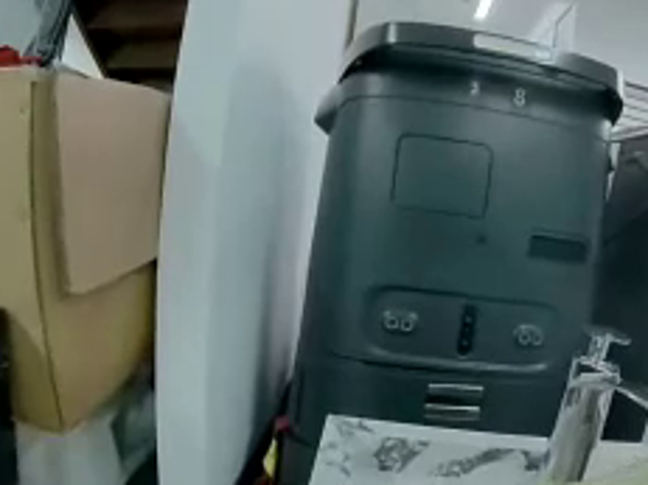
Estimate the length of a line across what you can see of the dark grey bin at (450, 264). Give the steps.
Physical size: about 54.3 cm
Edge pixels: (310, 256), (597, 289)
Size in pixels = sqrt((597 - 310)^2 + (289 - 256)^2) = 289 px
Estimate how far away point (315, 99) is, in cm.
121.6
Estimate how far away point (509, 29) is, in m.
4.187
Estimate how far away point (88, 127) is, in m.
0.431
